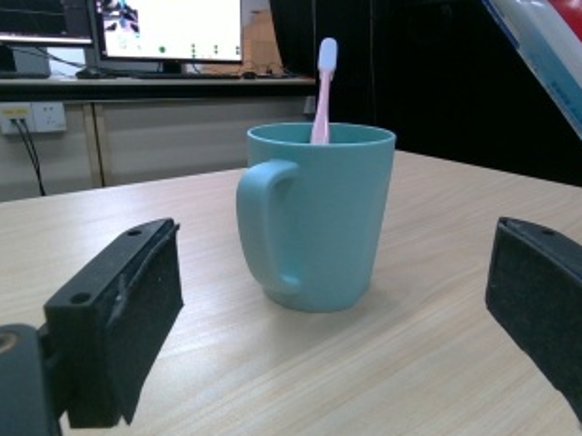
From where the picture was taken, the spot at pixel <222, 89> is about 4.0 ft away.
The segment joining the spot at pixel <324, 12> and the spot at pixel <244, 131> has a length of 1.9 ft.
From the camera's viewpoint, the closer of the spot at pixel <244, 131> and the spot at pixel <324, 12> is the spot at pixel <324, 12>.
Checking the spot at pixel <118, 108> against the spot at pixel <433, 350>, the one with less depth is the spot at pixel <433, 350>.
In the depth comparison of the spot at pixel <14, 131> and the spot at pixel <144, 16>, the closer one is the spot at pixel <14, 131>.
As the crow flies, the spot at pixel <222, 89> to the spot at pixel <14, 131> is 2.0 ft.
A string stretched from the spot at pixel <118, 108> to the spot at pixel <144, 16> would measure 1.6 ft.
